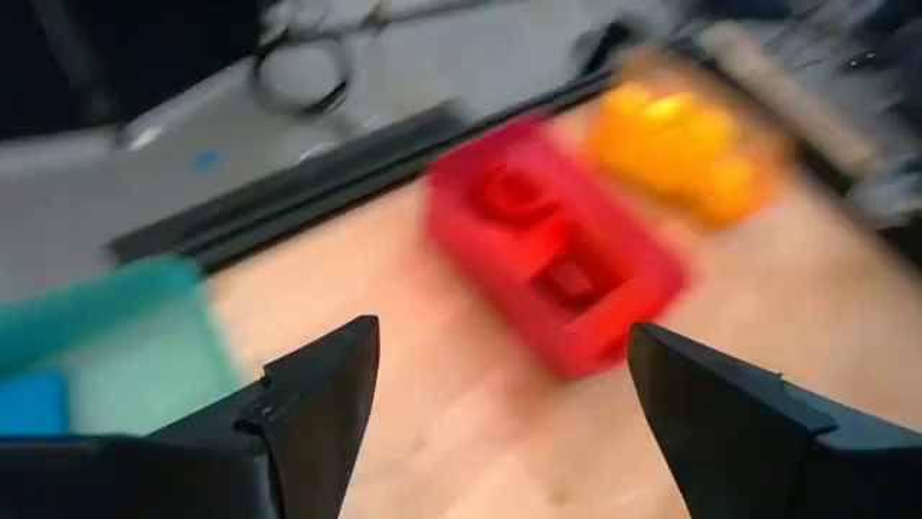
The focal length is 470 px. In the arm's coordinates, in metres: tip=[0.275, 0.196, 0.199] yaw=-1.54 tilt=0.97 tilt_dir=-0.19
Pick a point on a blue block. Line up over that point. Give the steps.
Blue block: pixel (30, 404)
Where the gripper would land: (379, 483)
Offset right in the picture ≈ -0.181 m
Offset up in the picture ≈ 0.028 m
Picture right, in the arm's axes = (cos(yaw), sin(yaw)) = (cos(-1.54), sin(-1.54)) = (0.031, -1.000)
Picture up, in the arm's axes = (-sin(yaw), cos(yaw)) = (1.000, 0.031)
Move = offset right · picture right + offset up · picture up = -0.181 · (0.031, -1.000) + 0.028 · (1.000, 0.031) = (0.022, 0.182) m
New position = tip + move = (0.275, 0.196) + (0.022, 0.182) = (0.297, 0.378) m
Distance to move = √(0.022² + 0.182²) = 0.183 m
Lined up before moving (within 0.02 m)? 0.183 ≥ 0.02, so no
